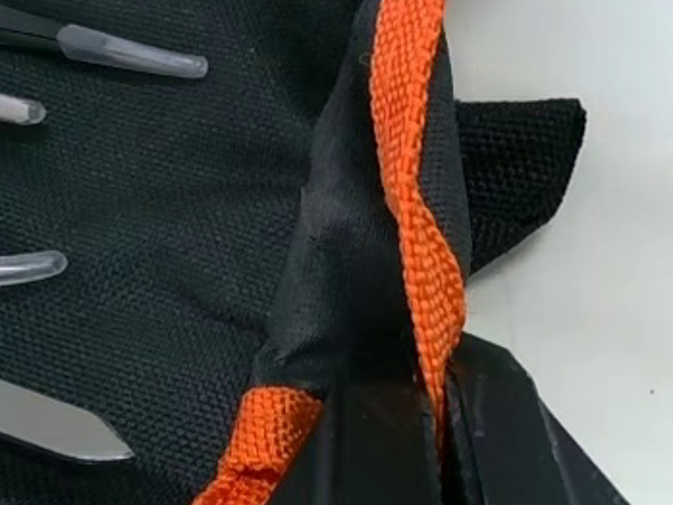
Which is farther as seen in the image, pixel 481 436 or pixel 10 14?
pixel 10 14

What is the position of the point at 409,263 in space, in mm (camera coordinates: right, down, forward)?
(8, 1, 82)

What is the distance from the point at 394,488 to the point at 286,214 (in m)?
0.055

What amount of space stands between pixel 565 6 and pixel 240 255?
80 mm

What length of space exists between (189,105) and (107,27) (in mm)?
23

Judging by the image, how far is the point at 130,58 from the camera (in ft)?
0.406

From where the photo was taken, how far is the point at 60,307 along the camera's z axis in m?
0.101

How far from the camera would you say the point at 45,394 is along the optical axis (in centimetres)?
9.4

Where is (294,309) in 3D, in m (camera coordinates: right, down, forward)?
(-0.005, 0.007, 0.098)

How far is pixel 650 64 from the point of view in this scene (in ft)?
0.437

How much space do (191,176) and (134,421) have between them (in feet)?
0.126

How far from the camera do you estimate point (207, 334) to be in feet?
0.328

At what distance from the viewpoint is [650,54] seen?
0.134 m

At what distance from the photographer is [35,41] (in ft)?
0.412

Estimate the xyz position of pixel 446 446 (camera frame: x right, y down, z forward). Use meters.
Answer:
(0.010, 0.018, 0.071)

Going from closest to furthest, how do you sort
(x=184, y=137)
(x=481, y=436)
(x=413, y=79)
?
(x=481, y=436) < (x=413, y=79) < (x=184, y=137)

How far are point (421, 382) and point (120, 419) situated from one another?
0.039 meters

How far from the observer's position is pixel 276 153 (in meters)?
0.115

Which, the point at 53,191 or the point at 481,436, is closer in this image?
the point at 481,436

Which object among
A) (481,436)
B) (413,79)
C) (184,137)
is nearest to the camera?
(481,436)

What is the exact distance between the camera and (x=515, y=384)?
0.076m
